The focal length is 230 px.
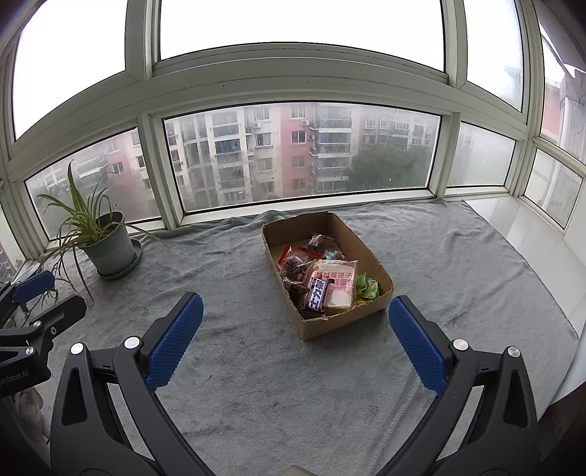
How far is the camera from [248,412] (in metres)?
0.229

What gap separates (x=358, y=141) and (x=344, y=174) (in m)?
0.107

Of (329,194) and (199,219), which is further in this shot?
(329,194)

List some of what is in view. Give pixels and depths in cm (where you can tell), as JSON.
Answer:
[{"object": "snacks", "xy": [322, 274], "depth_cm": 38.4}, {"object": "grey blanket", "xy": [234, 366], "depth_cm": 28.8}, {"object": "wide bay window", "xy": [293, 154]}, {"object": "bare white sill", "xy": [527, 238]}, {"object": "cardboard box", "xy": [330, 324], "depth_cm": 30.9}]

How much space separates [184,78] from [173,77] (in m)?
0.025

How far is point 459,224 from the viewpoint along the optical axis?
572 millimetres

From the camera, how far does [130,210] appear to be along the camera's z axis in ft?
1.799

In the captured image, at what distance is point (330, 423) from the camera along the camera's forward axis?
0.215 m

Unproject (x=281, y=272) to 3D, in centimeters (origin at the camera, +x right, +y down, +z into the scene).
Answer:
(-2.4, 7.6, 42.3)

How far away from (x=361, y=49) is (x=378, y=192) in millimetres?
448

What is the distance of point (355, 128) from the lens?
1.833 feet

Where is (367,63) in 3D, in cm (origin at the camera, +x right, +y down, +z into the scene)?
(16.9, -38.9, 39.4)

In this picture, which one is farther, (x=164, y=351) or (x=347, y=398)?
(x=347, y=398)

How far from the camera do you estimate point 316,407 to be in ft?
0.774

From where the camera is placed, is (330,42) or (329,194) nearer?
(330,42)

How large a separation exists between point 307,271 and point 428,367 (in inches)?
13.50

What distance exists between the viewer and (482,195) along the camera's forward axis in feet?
2.439

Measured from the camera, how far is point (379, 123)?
1.831ft
